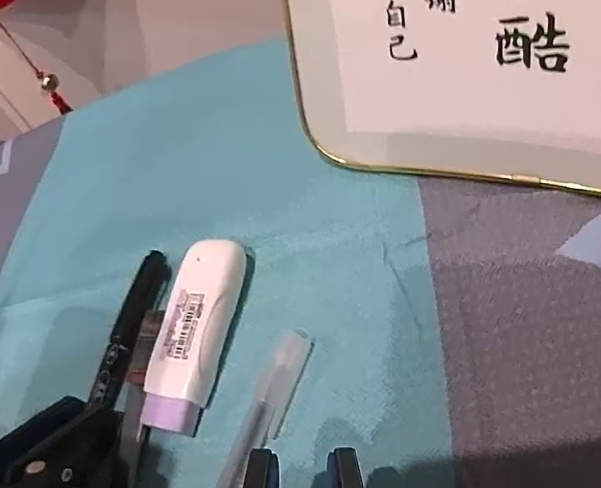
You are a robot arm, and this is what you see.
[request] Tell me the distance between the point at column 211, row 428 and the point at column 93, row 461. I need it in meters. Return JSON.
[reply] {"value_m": 0.047}
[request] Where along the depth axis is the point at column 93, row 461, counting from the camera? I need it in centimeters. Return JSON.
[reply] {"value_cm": 16.5}
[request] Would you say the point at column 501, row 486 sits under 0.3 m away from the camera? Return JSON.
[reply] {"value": true}
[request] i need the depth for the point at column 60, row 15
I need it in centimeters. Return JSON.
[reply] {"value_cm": 52.3}
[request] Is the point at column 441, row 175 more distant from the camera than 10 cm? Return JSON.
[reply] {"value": true}
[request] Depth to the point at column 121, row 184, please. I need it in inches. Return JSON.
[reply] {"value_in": 11.4}
